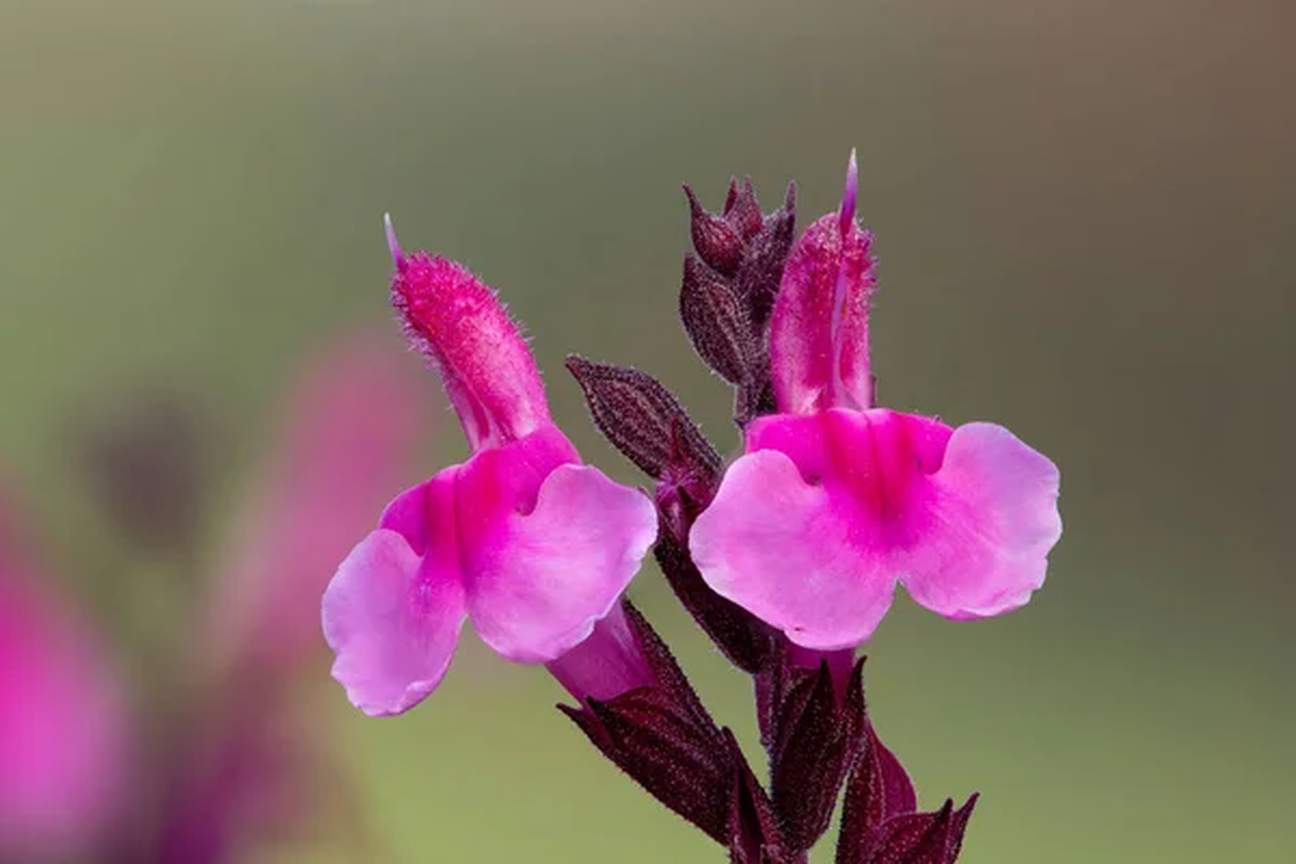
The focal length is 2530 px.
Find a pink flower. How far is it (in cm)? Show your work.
Position in the image: (480, 517)
Endpoints: (411, 707), (497, 301)
Apparent span = √((497 − 411)² + (707 − 301)²) = 415 px
Actual span ≈ 2.1 cm
Distance = focal length × actual span ÷ apparent span = 2530 × 2.1 ÷ 415 = 12.8 cm
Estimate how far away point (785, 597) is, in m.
0.121
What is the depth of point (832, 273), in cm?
13.7
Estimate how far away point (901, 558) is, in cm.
12.4
